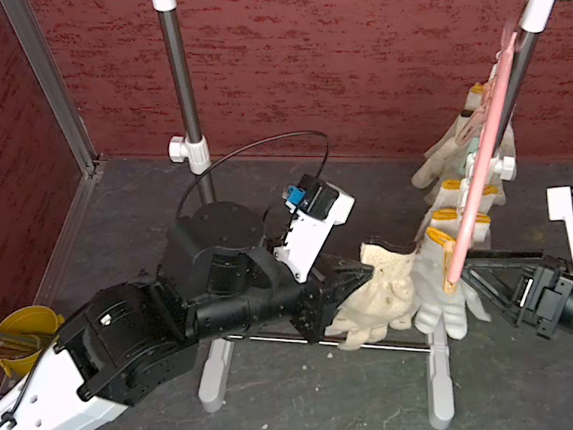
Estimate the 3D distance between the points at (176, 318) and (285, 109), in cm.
77.2
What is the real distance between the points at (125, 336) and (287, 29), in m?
0.737
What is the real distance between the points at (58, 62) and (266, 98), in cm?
41.0
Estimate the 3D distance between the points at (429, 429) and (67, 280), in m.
0.713
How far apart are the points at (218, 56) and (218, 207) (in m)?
0.697
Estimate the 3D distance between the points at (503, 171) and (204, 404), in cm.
58.1
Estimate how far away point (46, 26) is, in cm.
100.6
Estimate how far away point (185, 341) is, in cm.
42.9
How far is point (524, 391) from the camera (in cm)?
90.7
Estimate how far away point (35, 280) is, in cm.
105.9
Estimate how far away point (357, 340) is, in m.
0.674
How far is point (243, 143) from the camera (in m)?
1.236
